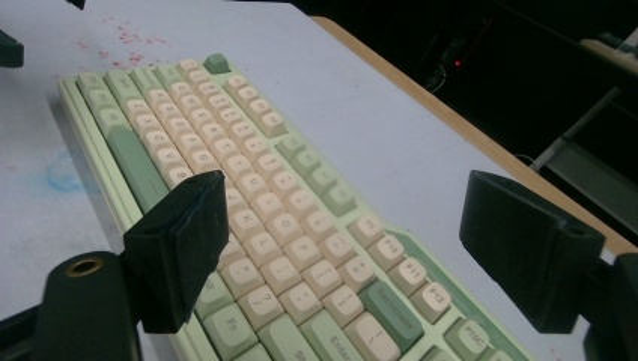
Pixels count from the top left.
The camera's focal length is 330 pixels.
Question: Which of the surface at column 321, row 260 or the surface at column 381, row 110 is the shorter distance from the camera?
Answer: the surface at column 321, row 260

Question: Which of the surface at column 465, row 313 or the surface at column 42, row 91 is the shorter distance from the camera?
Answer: the surface at column 465, row 313

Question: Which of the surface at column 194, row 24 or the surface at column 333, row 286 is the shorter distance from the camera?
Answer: the surface at column 333, row 286

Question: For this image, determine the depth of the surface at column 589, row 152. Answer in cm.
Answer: approx. 132.9 cm

